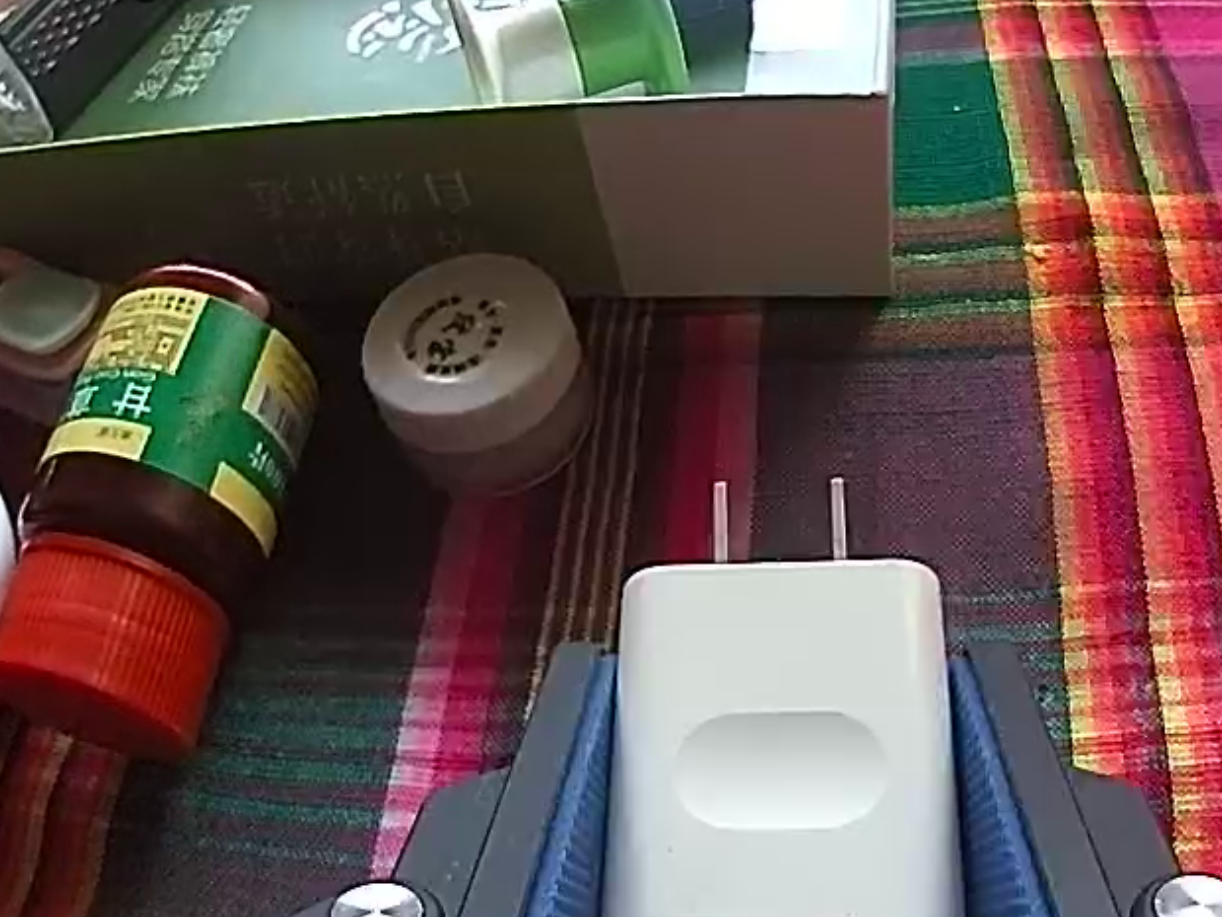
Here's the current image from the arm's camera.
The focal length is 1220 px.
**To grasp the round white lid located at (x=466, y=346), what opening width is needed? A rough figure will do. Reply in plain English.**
Roughly 1 inch.

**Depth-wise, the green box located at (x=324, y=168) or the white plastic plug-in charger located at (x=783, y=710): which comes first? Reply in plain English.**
The white plastic plug-in charger is closest.

